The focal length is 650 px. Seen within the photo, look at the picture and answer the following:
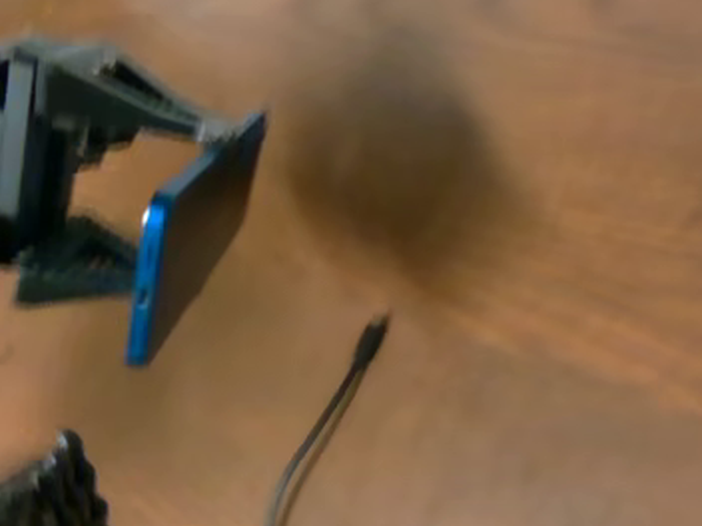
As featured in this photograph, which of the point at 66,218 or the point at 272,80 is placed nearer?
the point at 66,218

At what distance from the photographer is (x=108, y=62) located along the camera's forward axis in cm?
28.6

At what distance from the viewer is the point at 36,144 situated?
0.272 metres

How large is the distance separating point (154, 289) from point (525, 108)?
0.273 meters

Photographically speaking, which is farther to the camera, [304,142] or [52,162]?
[304,142]

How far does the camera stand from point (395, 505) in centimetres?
33.6

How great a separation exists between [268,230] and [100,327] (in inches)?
6.43

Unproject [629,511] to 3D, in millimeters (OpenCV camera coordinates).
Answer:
(123, 109, 279)

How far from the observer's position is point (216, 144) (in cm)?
28.3

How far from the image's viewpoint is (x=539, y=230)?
36.5 cm

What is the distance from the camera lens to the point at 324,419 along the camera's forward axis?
37.7 cm

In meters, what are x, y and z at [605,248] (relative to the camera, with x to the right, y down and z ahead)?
(0.137, -0.008, 0.339)

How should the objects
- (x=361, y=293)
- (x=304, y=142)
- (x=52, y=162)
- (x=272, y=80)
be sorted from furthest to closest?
(x=272, y=80) > (x=304, y=142) > (x=361, y=293) > (x=52, y=162)

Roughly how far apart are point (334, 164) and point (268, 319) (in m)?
0.125

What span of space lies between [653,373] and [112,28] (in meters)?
0.729

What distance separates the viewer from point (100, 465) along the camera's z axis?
45.8cm

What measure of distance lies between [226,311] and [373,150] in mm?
155

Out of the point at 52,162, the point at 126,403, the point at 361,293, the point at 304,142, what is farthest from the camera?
the point at 304,142

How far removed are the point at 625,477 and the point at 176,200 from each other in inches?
8.89

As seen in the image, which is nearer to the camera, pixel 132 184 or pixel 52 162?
pixel 52 162

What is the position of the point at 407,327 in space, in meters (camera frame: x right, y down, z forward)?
(0.034, 0.038, 0.381)

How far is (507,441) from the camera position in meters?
0.320

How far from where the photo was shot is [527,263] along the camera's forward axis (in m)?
0.359
